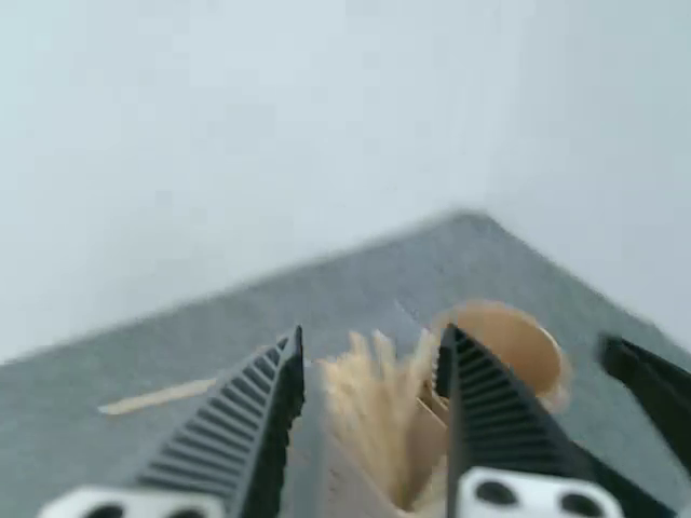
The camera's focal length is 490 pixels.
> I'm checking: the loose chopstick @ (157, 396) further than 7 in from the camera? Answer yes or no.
yes
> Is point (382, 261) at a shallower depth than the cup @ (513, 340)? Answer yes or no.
no
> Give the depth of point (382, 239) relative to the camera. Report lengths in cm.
70.8
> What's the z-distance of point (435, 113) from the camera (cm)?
63.4
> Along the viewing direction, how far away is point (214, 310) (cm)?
54.1
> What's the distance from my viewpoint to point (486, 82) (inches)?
26.1
